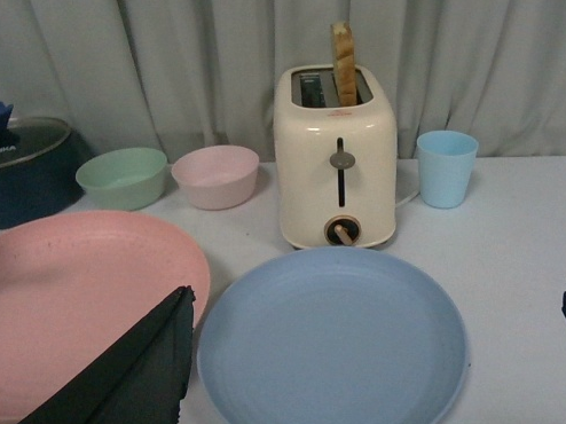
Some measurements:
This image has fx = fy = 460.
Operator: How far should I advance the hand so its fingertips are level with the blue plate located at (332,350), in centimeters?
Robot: roughly 19.8cm
